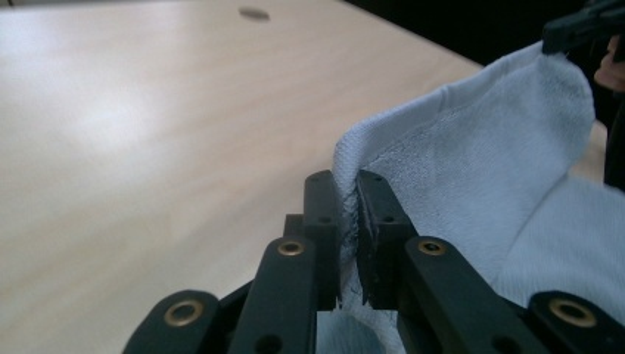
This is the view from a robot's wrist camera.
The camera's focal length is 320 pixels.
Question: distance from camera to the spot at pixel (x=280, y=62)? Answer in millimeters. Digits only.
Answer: 407

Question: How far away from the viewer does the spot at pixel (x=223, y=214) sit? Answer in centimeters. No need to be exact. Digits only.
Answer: 22

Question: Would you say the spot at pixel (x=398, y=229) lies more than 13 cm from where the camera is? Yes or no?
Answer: no

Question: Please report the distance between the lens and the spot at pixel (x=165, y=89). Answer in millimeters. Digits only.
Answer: 312

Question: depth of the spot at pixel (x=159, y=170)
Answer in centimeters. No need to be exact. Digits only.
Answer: 24

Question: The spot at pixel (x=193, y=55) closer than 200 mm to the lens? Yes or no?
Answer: no

